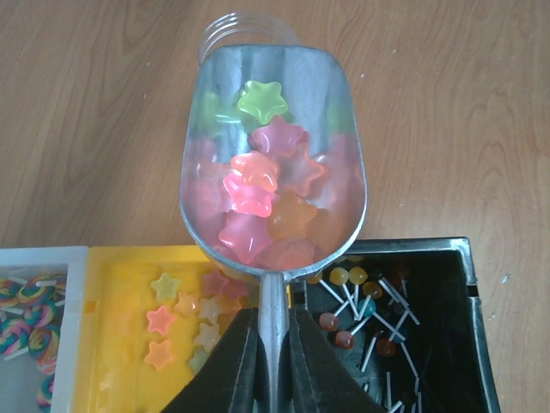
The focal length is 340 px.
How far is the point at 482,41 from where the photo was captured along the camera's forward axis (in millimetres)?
361

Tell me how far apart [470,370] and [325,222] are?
174 mm

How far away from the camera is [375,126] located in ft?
1.06

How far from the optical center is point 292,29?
0.34m

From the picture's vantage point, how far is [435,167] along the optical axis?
0.32 metres

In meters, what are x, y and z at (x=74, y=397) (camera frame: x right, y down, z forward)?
(-0.106, 0.101, 0.178)

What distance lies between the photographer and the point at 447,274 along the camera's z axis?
9.03 inches

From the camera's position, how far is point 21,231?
27.4 centimetres

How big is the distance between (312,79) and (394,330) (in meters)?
0.20

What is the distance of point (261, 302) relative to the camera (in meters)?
0.08

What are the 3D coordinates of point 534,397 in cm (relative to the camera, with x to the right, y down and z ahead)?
(21.4, 15.4, 27.2)

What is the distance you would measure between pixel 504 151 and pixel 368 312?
0.22 metres

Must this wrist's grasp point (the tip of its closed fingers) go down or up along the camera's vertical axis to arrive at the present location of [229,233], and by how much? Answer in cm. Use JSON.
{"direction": "up", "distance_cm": 2.6}

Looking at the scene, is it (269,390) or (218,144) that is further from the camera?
(218,144)

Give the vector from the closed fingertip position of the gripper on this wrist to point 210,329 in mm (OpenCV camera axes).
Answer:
(-48, 60, 165)

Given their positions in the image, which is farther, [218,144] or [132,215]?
[132,215]

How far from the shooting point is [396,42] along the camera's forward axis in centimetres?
35.2

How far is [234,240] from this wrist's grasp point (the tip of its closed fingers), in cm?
3.0

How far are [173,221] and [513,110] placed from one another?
0.35m

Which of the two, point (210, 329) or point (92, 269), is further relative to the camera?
point (210, 329)

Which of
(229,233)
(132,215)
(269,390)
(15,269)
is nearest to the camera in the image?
(269,390)

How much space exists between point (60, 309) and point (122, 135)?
15.3cm

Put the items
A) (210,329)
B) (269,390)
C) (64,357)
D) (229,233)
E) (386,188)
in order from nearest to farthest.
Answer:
(269,390) < (229,233) < (64,357) < (210,329) < (386,188)

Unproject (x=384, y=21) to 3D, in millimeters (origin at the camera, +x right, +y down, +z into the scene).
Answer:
(121, -201, 358)

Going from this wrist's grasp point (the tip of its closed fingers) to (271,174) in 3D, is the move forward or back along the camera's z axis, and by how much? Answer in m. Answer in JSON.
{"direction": "forward", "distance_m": 0.028}

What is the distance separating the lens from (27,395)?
24.1 centimetres

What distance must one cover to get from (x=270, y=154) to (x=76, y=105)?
261 mm
